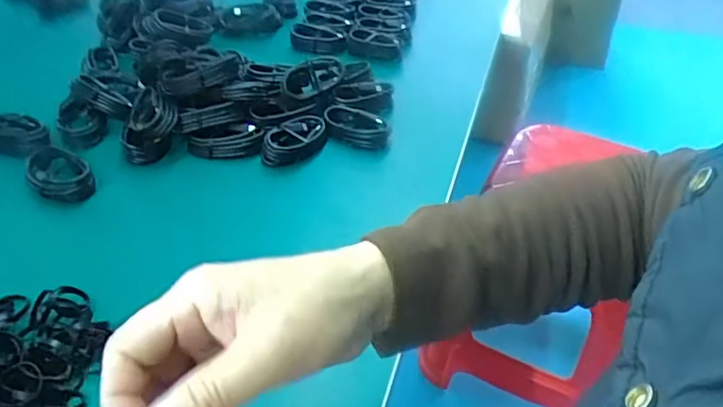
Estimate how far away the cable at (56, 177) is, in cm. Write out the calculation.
Endpoints: (25, 173), (93, 174)
Physical size ≈ 6.1 cm
Apparent size = √((93 − 25)² + (174 − 173)²) = 68 px
Focal length ≈ 560 px
Distance from the camera = focal length × physical size / apparent size = 560 × 6.1 / 68 = 50.2 cm
